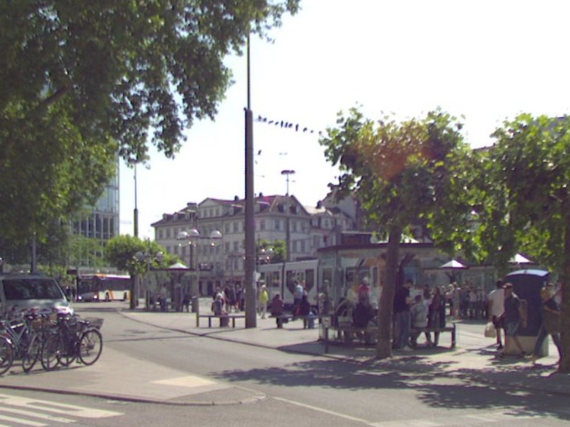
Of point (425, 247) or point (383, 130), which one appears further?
point (425, 247)

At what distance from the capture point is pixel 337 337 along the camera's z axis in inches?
839

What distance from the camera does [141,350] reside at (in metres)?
19.7

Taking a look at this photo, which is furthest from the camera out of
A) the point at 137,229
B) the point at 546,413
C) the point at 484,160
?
the point at 137,229

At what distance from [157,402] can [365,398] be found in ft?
10.4

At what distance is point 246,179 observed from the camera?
29374 millimetres

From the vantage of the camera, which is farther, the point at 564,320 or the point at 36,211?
the point at 36,211

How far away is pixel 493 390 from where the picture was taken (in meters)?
13.0

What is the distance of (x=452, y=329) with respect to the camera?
2119cm

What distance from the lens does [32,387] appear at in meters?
12.0

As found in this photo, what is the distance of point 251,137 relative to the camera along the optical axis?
29.6 m

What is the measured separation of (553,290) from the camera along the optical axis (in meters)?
17.0

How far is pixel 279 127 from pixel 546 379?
17.7 metres

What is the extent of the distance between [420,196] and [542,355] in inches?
172

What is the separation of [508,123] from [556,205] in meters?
1.80

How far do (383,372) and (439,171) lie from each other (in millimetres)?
4556

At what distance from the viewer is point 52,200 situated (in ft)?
97.1

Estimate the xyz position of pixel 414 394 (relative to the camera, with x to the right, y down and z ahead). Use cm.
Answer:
(200, 275, 1209)

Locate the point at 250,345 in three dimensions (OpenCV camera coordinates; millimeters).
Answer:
(-1015, 3750, 22351)

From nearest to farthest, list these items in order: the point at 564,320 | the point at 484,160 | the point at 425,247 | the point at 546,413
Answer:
the point at 546,413 → the point at 484,160 → the point at 564,320 → the point at 425,247

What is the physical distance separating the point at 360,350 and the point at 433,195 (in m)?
6.16

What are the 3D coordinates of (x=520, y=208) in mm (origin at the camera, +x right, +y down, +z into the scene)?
(5035, -74, 17273)

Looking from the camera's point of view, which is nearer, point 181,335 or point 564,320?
point 564,320
